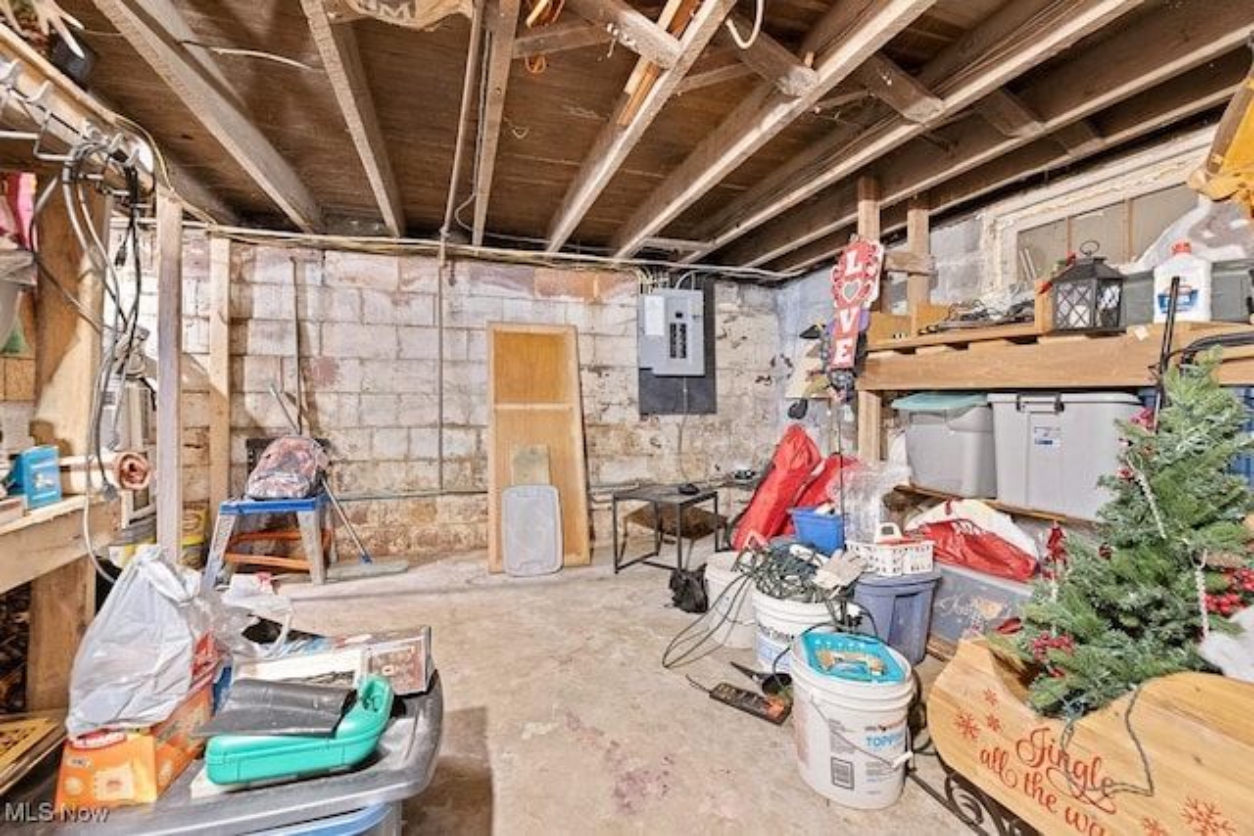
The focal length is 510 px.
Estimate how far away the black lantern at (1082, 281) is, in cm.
173.6
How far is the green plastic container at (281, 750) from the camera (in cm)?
93.9
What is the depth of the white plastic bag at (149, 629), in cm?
100.4
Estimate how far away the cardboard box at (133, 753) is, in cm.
92.7
